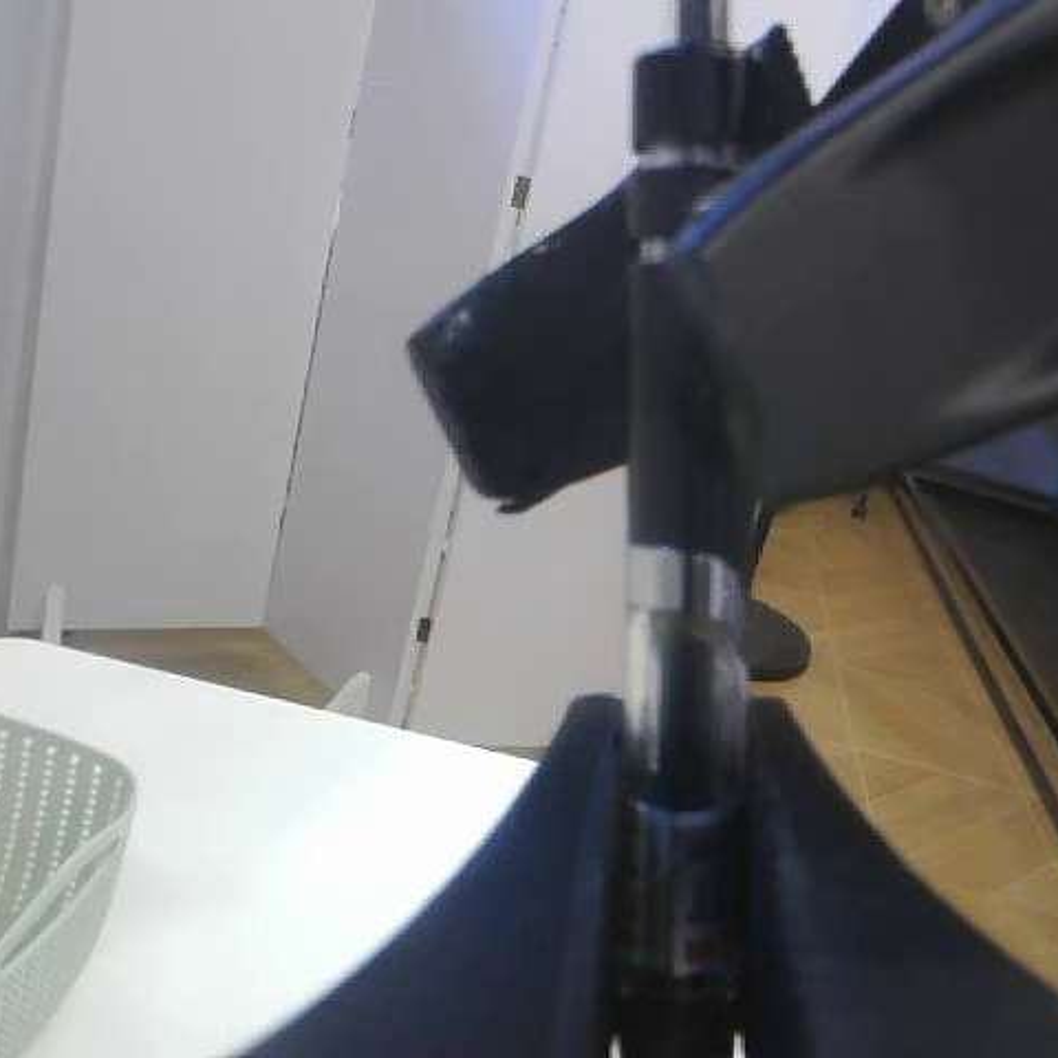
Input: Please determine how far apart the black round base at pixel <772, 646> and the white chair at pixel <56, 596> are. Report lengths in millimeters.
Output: 1482 millimeters
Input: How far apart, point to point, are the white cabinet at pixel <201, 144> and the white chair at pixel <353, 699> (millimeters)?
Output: 856 millimeters
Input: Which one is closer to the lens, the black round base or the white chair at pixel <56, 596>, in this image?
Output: the white chair
